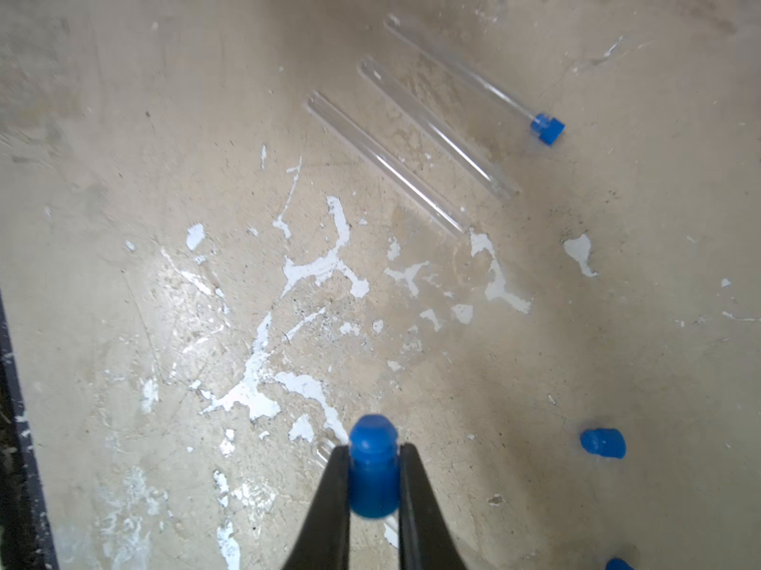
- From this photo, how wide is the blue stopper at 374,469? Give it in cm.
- 1.3 centimeters
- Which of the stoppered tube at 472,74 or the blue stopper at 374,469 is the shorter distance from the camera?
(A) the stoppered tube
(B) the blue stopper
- (B)
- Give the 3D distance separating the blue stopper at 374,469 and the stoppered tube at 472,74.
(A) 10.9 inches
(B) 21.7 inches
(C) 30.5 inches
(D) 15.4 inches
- (A)
